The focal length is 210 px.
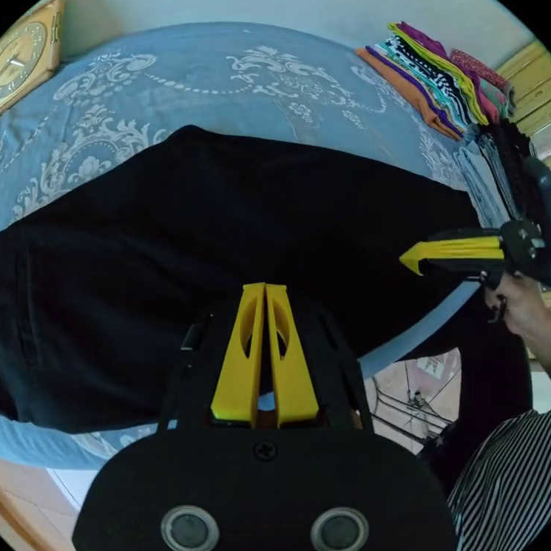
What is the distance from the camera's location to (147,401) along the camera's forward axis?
0.250 meters

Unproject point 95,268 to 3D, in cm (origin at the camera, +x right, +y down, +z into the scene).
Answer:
(-29.2, -1.9, 26.3)

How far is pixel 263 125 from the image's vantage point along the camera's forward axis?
47.6 centimetres

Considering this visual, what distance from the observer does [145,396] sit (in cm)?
25.1

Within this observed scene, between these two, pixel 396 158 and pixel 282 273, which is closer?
pixel 282 273

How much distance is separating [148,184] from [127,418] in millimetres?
414

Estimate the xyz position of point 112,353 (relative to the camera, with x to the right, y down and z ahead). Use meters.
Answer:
(-0.252, 0.115, 0.247)

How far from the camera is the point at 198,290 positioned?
1.042 feet

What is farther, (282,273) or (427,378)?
(427,378)

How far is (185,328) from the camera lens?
29.4 cm

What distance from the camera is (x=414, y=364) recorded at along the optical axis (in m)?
1.724

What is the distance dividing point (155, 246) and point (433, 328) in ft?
2.369

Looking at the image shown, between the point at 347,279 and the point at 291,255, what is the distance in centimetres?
12.8

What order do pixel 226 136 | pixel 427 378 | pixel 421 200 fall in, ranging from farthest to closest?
pixel 427 378, pixel 421 200, pixel 226 136

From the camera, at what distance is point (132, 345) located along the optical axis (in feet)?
0.857

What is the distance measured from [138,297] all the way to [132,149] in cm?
36.0

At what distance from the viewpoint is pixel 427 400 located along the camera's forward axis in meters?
1.708

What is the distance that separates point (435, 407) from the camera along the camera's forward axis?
172.6 centimetres

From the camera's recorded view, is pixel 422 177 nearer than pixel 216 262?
No

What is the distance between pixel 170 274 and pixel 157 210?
121mm

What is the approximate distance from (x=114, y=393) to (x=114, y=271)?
20.0cm

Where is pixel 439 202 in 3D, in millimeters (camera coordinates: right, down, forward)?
(599, -279, 605)

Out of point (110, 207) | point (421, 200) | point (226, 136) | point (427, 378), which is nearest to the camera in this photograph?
point (110, 207)
